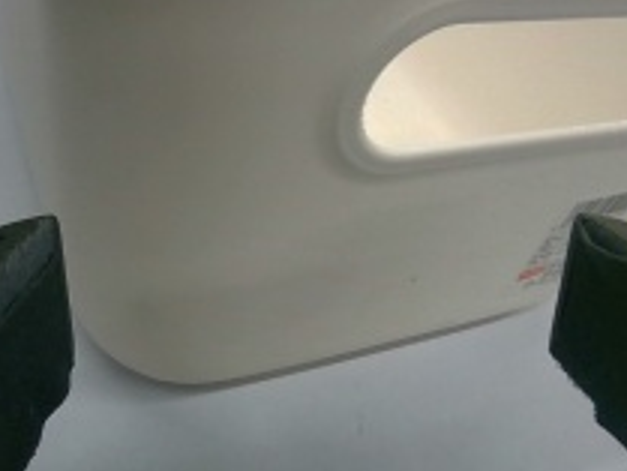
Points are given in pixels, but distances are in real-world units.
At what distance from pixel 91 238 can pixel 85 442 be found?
0.060 metres

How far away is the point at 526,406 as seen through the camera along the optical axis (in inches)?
7.57

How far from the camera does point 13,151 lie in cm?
22.1

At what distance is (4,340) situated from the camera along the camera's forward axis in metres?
0.077

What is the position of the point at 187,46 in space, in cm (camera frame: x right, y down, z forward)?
(-1.7, -2.6, 9.0)

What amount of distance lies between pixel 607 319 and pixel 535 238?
76 mm

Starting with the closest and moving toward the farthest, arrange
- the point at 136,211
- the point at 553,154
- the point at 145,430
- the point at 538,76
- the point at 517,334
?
the point at 136,211
the point at 553,154
the point at 145,430
the point at 517,334
the point at 538,76

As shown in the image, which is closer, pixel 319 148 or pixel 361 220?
pixel 319 148

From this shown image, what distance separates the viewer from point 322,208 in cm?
12.4

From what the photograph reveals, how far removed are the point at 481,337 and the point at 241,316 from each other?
92mm

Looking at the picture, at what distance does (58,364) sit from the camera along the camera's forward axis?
9.2 cm

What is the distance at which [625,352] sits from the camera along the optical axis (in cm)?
9.1

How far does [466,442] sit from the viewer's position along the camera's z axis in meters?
0.179

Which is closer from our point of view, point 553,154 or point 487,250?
point 553,154

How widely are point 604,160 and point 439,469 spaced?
3.44 inches

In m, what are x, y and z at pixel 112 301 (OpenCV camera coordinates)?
(-0.044, 0.014, 0.139)

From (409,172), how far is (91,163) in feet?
0.190

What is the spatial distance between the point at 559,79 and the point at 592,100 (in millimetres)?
17

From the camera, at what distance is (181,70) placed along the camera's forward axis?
93mm

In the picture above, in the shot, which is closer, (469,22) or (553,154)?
(469,22)

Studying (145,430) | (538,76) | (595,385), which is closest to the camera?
(595,385)

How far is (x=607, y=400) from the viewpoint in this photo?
9.3 cm

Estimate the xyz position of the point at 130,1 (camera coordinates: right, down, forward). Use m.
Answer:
(-0.024, -0.030, 0.085)
